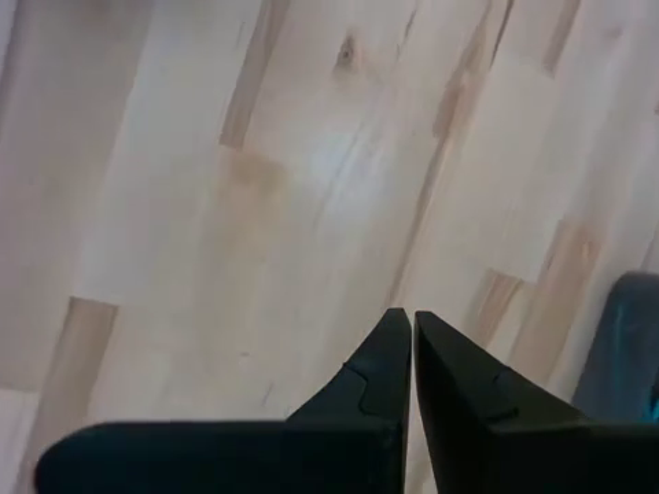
Estimate how far from the lens point 497,268 is. Answer: I'd say 28.3 cm.
Estimate how far from the lens point 644,345 is. Answer: I'd say 28.5 cm.
Estimate how far from the lens point 607,372 is. Answer: I'd say 31.0 cm.
Estimate how far from the lens point 110,203 is. Answer: I'd say 22.8 cm.
Estimate how far from the lens point 592,228 is. Answer: I'd say 29.5 cm.
Estimate how far from the lens point 197,212 is. Answer: I'd say 23.7 cm.
How far is point 456,343 from where the picture was taken? Answer: 8.3 cm or so.
